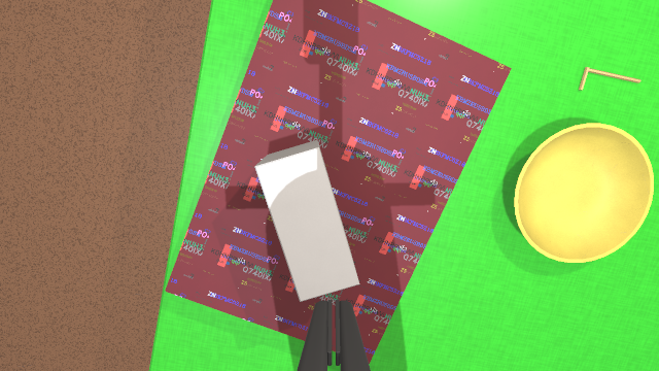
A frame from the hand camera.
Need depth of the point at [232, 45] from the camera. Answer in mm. It's 288mm away.
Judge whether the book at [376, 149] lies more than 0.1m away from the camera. yes
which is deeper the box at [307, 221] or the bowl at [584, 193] The bowl lies farther out.
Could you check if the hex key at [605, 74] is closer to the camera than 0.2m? no
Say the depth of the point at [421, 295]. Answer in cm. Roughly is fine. I'd say 33cm.
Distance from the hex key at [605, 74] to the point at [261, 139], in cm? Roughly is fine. It comes to 27cm.
